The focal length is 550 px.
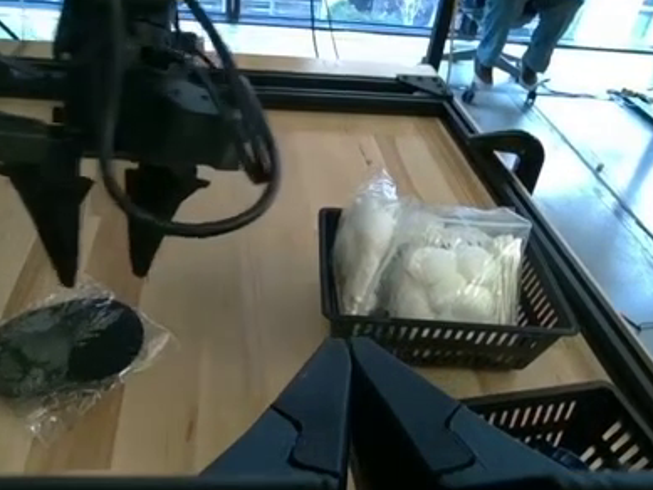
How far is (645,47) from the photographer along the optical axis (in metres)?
3.648

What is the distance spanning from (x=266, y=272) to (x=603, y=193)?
234.4cm

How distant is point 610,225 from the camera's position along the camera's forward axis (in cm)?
218.9

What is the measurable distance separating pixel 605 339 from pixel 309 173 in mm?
298

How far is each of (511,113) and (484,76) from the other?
0.286 m

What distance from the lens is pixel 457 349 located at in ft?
1.133

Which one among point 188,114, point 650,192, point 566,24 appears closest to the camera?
point 188,114

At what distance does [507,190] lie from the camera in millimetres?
539

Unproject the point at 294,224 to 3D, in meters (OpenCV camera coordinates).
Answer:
(-0.028, -0.018, 0.473)

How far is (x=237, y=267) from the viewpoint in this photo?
419 millimetres

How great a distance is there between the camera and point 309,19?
137.92 inches

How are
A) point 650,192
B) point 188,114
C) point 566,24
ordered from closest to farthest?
point 188,114
point 650,192
point 566,24

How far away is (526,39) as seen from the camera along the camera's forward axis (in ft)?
10.303

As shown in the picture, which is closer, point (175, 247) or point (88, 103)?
point (88, 103)

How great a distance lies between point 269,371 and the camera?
1.121 feet

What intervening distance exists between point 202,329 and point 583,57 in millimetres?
3899

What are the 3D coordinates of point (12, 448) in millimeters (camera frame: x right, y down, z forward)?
(-167, 108, 278)

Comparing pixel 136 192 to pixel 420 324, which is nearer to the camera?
pixel 420 324

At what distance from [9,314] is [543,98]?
3.312 m

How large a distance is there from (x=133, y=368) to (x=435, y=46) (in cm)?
252.4

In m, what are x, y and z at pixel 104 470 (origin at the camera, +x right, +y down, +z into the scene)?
(-0.116, 0.118, 0.276)

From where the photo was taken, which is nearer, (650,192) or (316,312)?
(316,312)

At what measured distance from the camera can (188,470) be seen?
282 mm
